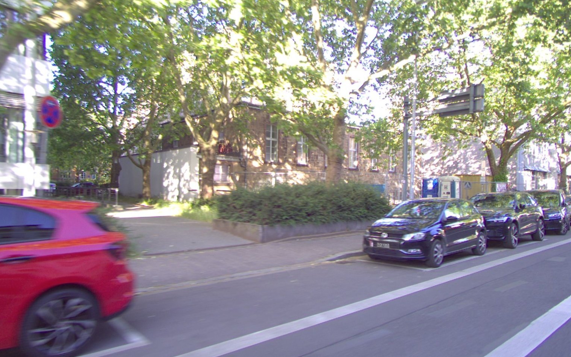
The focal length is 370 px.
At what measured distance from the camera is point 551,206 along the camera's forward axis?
1533 cm

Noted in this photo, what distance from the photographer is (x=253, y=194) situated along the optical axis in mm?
10729

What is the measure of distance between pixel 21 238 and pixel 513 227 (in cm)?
1174

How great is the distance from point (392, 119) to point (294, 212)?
22.1 metres

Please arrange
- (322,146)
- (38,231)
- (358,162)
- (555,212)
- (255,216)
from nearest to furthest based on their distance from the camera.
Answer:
(38,231)
(255,216)
(322,146)
(555,212)
(358,162)

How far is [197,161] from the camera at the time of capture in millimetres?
25570

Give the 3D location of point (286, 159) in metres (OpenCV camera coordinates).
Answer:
(0.06, -1.52, 31.55)

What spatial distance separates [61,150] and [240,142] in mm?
22799

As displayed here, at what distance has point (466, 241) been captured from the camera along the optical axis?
8.81m

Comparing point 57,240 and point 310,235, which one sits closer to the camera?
point 57,240

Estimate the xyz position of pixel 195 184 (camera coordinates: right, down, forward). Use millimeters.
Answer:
(-6204, 389, 25407)

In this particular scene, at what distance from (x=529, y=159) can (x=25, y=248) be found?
4615cm

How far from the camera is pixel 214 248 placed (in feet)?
29.3

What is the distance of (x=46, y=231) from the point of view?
11.4 ft

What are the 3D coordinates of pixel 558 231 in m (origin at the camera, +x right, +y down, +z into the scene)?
(10.91, 2.05, 15.41)

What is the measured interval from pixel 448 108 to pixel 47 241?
15666mm

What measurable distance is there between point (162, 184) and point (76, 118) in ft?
33.0

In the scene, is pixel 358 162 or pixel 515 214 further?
pixel 358 162

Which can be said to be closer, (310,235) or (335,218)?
(310,235)

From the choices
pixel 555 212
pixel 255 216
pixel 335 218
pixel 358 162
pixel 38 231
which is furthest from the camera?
pixel 358 162

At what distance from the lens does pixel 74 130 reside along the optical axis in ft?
114

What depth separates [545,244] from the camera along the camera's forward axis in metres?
11.3

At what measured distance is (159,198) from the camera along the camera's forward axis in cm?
2516
